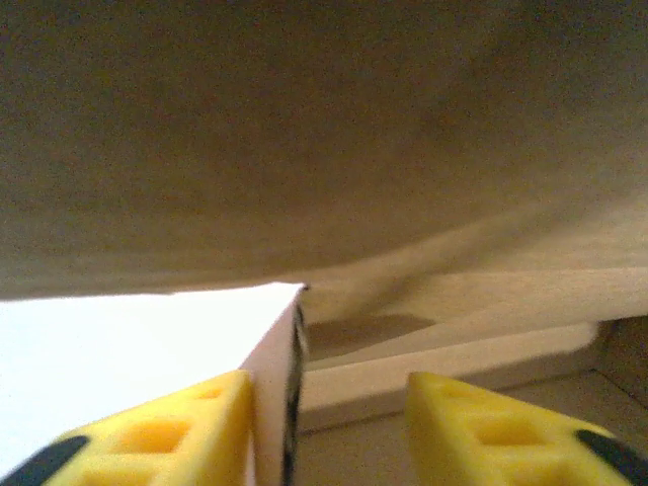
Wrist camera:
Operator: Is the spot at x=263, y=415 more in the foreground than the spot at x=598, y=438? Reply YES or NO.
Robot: NO.
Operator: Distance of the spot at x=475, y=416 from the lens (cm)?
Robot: Approx. 7cm.
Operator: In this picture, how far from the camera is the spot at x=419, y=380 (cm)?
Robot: Approx. 8cm.
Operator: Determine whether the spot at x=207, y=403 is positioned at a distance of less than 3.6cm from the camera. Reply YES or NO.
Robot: NO.
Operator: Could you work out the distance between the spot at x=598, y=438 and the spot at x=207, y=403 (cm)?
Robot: Approx. 7cm.
